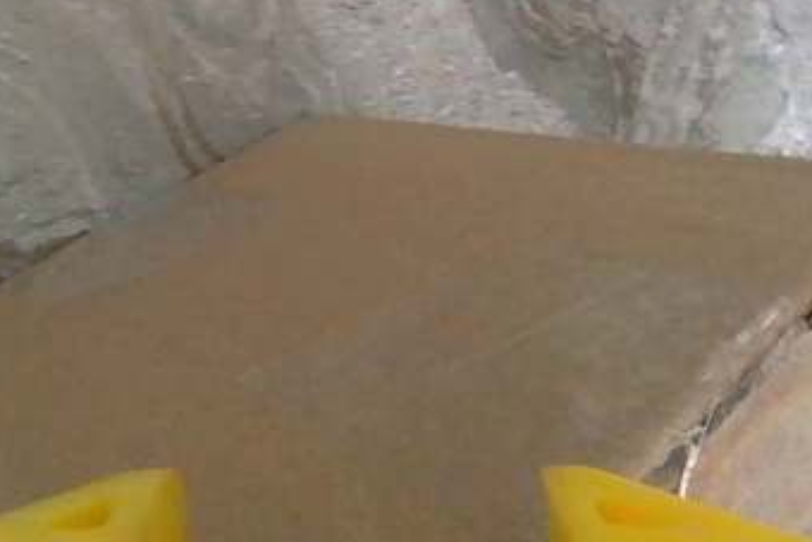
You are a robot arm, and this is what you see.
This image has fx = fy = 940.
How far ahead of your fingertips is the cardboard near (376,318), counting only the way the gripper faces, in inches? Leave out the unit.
1.8
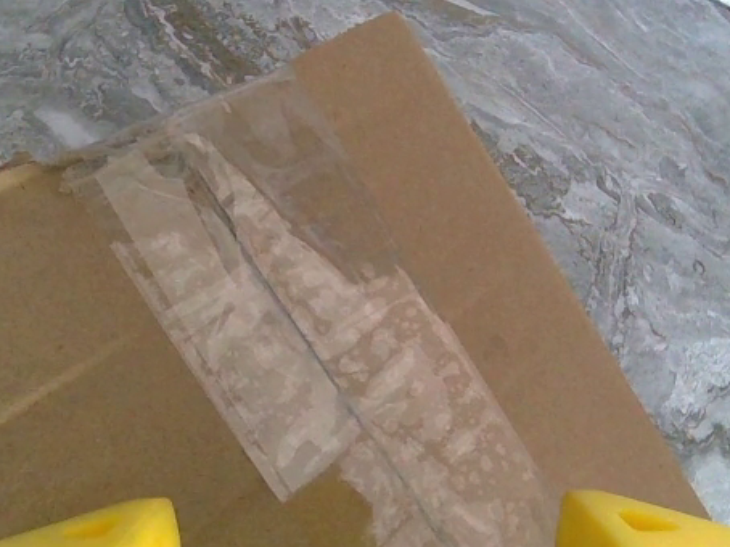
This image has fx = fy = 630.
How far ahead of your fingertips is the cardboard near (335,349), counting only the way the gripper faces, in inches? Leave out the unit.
1.4
